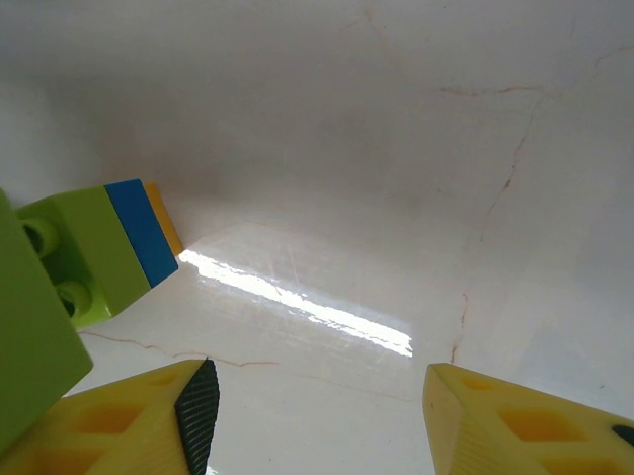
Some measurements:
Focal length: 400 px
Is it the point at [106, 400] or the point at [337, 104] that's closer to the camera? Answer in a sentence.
The nearer one is the point at [106, 400].

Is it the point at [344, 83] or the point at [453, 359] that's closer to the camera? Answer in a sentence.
The nearer one is the point at [344, 83].

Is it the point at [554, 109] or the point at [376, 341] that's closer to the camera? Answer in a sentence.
The nearer one is the point at [554, 109].

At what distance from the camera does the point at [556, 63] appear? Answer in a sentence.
It's roughly 14.1 centimeters from the lens.

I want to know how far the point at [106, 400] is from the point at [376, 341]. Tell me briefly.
Roughly 12.0 centimeters.

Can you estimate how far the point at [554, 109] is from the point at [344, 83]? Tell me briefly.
Close to 7.7 centimeters.

